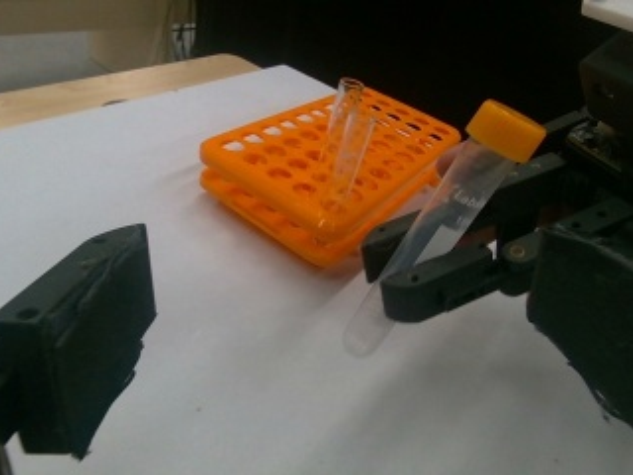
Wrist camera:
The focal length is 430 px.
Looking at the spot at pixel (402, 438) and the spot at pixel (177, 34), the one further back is the spot at pixel (177, 34).
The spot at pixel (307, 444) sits 0.21 m from the camera.
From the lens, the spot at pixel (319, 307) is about 0.28 m away.
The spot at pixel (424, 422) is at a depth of 0.23 m.
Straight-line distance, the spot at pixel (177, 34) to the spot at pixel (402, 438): 1.85 m.
